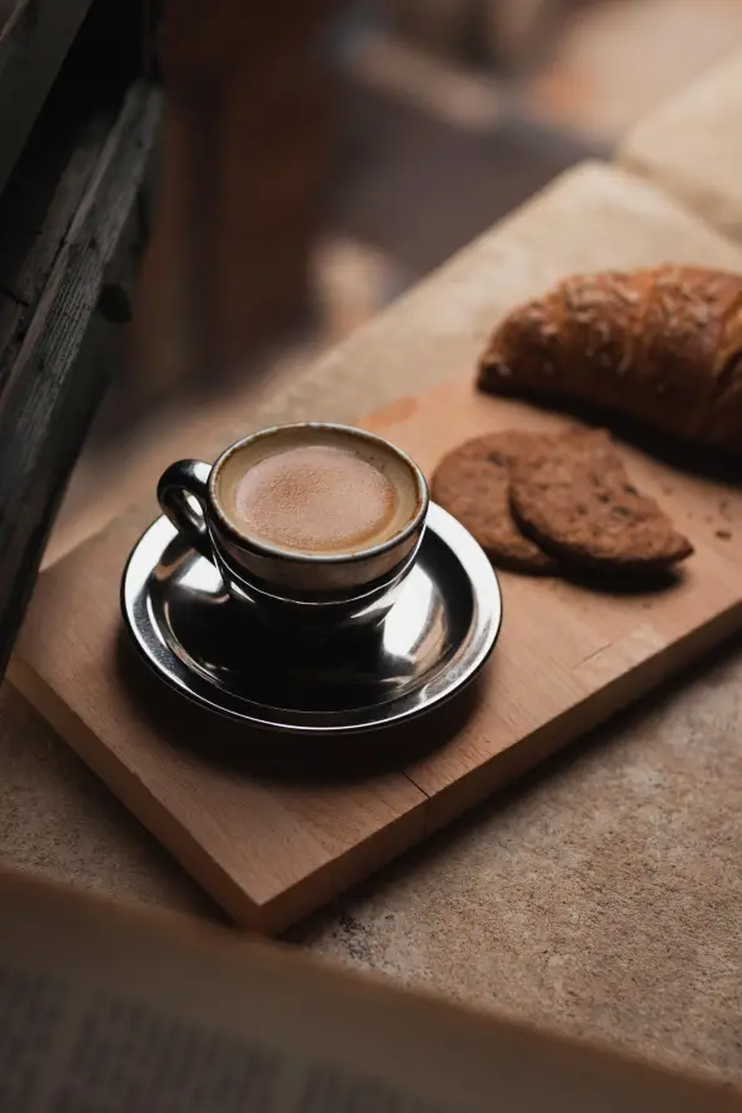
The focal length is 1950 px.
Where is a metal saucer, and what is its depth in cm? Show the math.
Pixel: (313, 669)
Endpoints: (129, 632), (493, 639)
Apparent span = sqrt((493 - 129)^2 + (639 - 632)^2) = 364 px
Real span: about 12.0 cm
Distance from the camera = focal length * real span / apparent span = 1950 * 12.0 / 364 = 64.3 cm
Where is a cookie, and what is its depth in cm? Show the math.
Pixel: (591, 507)
Endpoints: (513, 457), (676, 562)
Apparent span = sqrt((676 - 513)^2 + (562 - 457)^2) = 194 px
Real span: about 7.0 cm
Distance from the camera = focal length * real span / apparent span = 1950 * 7.0 / 194 = 70.4 cm
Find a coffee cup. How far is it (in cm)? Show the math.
Pixel: (303, 519)
Endpoints: (158, 497), (421, 537)
Apparent span = sqrt((421 - 158)^2 + (537 - 497)^2) = 266 px
Real span: about 8.5 cm
Distance from the camera = focal length * real span / apparent span = 1950 * 8.5 / 266 = 62.3 cm
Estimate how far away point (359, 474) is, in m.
0.640
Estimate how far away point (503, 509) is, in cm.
70.9
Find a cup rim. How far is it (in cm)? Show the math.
Pixel: (317, 557)
Endpoints: (209, 497), (429, 502)
Apparent span = sqrt((429 - 209)^2 + (502 - 497)^2) = 220 px
Real span: about 6.8 cm
Distance from the camera = focal length * real span / apparent span = 1950 * 6.8 / 220 = 60.3 cm
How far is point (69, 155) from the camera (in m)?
0.710
